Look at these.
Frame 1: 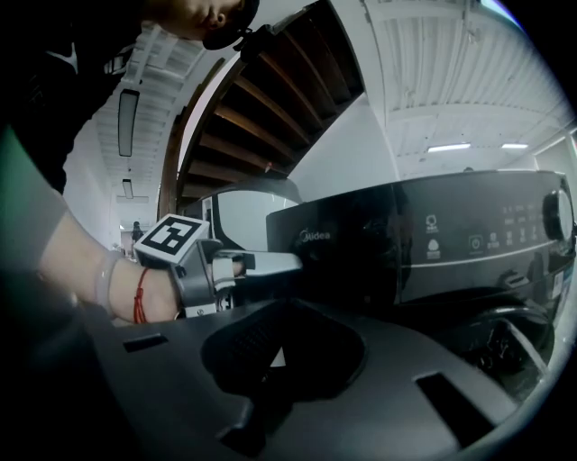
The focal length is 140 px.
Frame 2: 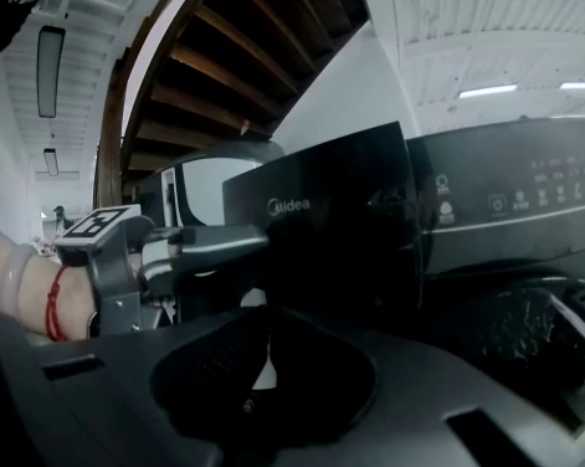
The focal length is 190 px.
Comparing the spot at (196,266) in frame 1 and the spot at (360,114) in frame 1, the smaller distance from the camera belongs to the spot at (196,266) in frame 1.
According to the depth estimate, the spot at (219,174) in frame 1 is 126.0 centimetres from the camera.
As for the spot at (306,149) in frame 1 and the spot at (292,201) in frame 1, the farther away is the spot at (306,149) in frame 1.
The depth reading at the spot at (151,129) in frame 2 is 96.1 centimetres.
